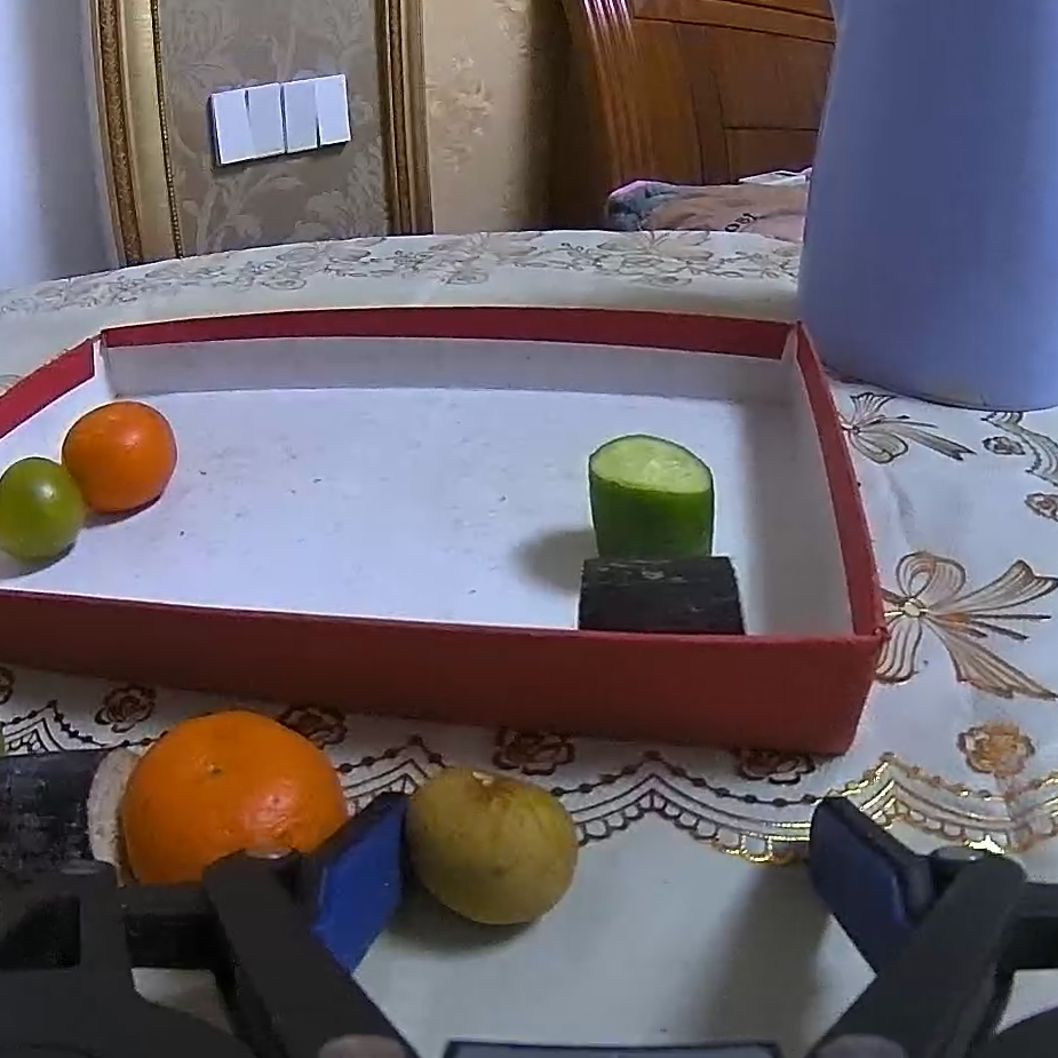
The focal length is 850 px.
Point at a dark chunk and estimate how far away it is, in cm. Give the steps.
Location: (683, 595)
Edges: (580, 595), (738, 595)
Span in the image = 738 − 580 = 158 px
Physical span ≈ 3.2 cm
Distance from the camera = focal length × physical span ÷ span in the image = 850 × 3.2 ÷ 158 = 17.2 cm
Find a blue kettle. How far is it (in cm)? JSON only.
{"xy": [963, 248], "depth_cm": 31.6}
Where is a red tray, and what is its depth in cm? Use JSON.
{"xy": [372, 522], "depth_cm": 25.6}
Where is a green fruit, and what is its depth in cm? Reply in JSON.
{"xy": [36, 511], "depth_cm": 22.6}
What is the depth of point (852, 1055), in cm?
5.7
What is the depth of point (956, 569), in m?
0.24
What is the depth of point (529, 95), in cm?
109.0
